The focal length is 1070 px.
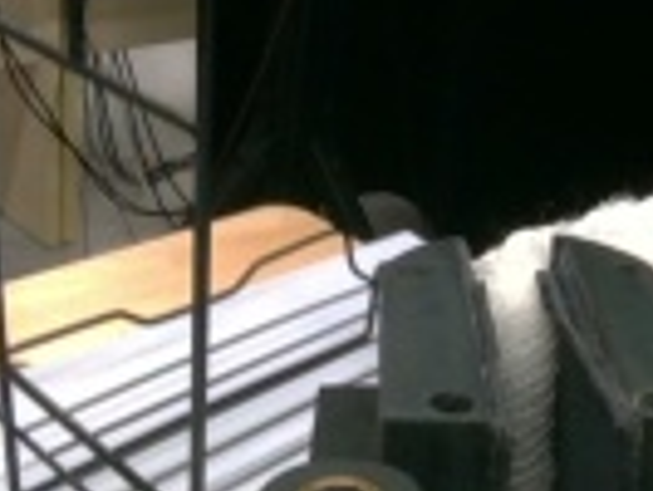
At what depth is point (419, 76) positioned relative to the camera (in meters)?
1.623

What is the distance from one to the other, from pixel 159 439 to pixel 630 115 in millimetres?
1060

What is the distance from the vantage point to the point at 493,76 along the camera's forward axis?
1.530 metres

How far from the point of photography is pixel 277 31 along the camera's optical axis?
145.2 cm

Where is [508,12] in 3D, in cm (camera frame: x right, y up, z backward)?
(25.6, 32.6, -148.6)

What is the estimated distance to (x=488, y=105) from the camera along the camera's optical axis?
5.088ft

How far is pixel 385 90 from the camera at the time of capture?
5.239 feet

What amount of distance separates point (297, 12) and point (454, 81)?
0.272 metres

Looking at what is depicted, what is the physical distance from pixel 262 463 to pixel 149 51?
63.58 inches

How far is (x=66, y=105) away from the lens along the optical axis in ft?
5.589

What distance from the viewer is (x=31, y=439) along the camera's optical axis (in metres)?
0.432

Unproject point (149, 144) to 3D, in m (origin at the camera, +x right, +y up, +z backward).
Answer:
(-0.315, 0.181, -1.959)

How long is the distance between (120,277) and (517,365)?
51.6cm

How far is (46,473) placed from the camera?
16.76 inches

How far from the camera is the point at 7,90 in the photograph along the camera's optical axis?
1.720 metres

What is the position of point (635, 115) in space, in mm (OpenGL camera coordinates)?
(402, 168, -1361)

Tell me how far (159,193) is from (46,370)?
4.954 ft
